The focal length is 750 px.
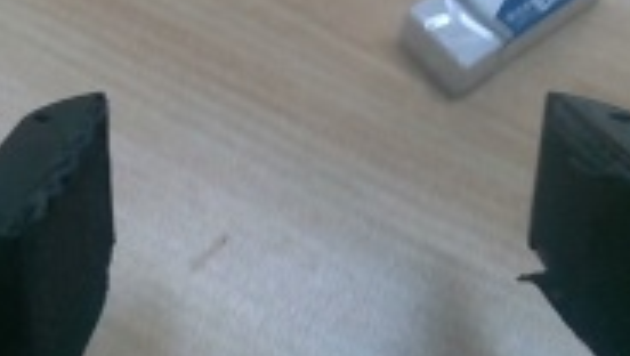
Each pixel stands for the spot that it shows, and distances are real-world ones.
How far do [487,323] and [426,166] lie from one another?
30 millimetres

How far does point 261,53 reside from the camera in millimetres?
149

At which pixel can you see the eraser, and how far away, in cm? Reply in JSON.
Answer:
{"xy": [511, 8], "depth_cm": 14.4}

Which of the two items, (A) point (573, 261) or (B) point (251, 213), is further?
(B) point (251, 213)

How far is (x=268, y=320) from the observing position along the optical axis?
12.9 centimetres

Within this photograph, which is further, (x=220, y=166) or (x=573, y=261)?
(x=220, y=166)

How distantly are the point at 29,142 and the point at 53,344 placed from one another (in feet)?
0.077

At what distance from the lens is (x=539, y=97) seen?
0.149 metres

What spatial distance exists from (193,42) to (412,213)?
0.055m

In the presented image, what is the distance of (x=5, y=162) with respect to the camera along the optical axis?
0.078 metres

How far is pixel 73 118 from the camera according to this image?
89 mm

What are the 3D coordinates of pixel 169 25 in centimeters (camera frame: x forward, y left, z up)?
(15.1, 3.0, 3.2)

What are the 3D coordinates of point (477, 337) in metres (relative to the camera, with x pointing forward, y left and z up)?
(0.130, -0.027, -0.026)

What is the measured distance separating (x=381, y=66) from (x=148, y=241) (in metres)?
0.057

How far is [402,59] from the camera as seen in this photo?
0.151 metres

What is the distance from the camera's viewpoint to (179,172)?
138mm

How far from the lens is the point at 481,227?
0.138 metres
